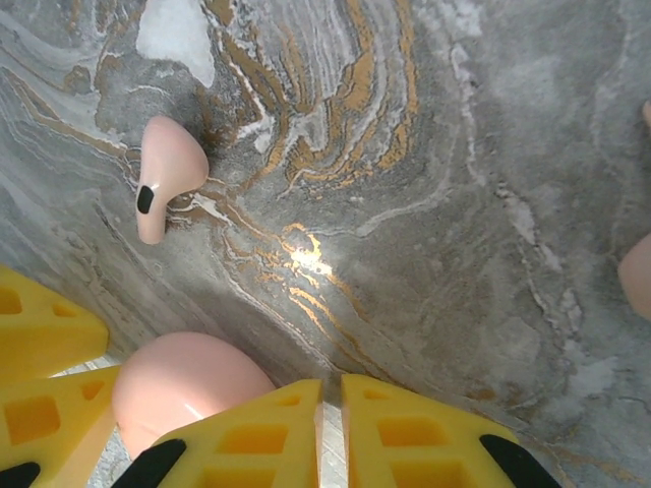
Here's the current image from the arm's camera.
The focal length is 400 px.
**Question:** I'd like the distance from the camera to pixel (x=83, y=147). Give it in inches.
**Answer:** About 4.1in.

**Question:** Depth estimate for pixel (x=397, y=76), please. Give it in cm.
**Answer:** About 6.8cm.

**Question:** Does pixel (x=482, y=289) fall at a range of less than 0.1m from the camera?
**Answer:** Yes.

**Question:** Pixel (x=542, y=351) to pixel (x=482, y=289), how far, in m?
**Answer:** About 0.016m.

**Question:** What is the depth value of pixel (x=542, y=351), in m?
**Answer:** About 0.073m.

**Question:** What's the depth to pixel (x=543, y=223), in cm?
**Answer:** About 6.6cm.

